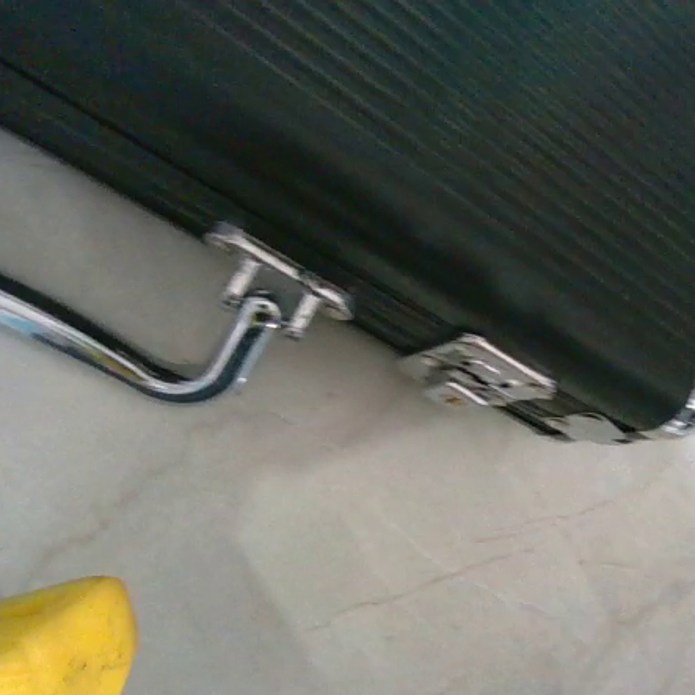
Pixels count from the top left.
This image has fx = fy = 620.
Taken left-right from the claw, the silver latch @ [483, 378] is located 11 mm right.
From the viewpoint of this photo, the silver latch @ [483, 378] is 148 mm away.
